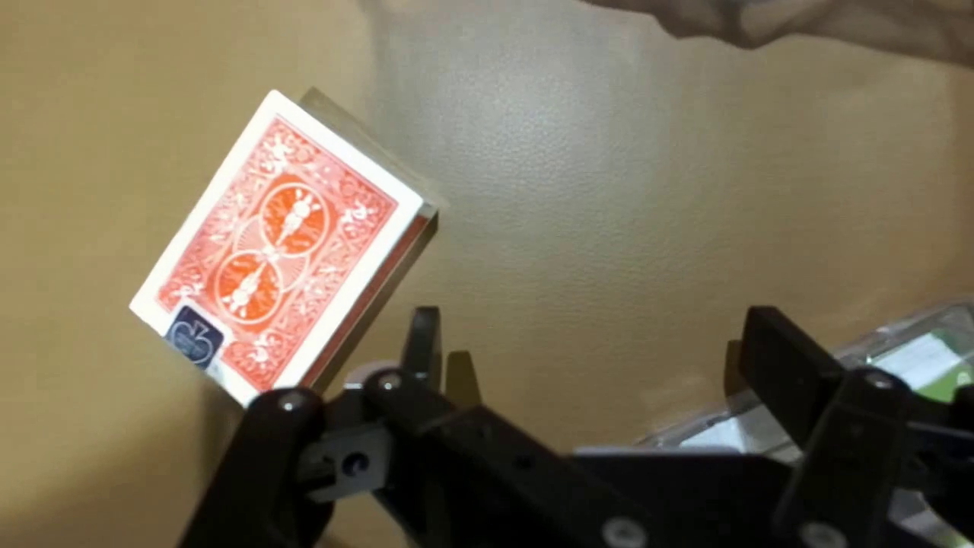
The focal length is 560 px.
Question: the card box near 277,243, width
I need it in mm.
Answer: 74 mm.

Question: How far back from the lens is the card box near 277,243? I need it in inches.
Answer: 7.4 in.

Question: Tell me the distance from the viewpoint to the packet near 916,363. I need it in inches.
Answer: 6.8 in.

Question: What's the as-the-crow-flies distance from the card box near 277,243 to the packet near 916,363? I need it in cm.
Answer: 20.8 cm.

